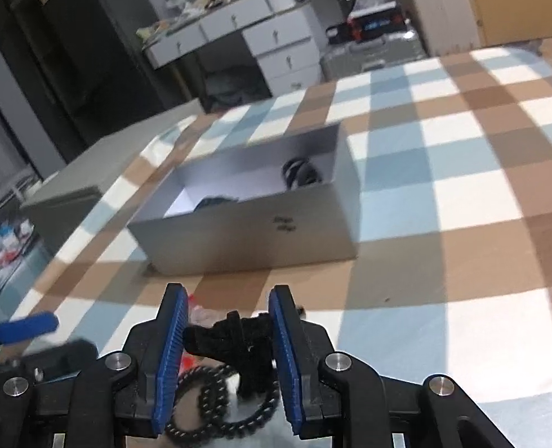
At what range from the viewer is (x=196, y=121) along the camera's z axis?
2.257 feet

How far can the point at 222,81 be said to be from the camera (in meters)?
2.025

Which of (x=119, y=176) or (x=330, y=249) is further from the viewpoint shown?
(x=119, y=176)

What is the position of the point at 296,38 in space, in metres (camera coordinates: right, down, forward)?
(0.128, -0.934, 1.586)

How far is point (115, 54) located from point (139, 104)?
1.216 ft

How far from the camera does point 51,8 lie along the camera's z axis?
5.339ft

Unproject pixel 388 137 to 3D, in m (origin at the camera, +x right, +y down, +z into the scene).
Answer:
(0.127, -0.094, 0.364)

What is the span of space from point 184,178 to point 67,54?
7.976 ft

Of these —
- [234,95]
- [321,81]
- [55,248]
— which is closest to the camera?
[55,248]

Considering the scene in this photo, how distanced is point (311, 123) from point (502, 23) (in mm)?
2051

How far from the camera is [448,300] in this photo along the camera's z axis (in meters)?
0.182

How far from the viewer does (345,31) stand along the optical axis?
1.408 m

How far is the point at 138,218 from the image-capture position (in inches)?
11.44

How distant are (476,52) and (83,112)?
2615 mm

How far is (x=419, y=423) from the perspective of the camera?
0.064m

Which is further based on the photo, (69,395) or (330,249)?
(330,249)

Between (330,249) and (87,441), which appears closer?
(87,441)

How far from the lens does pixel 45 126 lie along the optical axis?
2.428 m

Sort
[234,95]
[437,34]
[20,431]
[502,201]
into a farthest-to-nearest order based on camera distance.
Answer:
[234,95] → [437,34] → [502,201] → [20,431]

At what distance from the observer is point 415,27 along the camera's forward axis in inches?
56.91

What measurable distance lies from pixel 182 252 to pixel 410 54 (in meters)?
1.397

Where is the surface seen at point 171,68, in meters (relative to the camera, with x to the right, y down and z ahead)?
(-0.642, -0.983, 1.969)

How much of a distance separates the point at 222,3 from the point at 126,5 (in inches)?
28.54
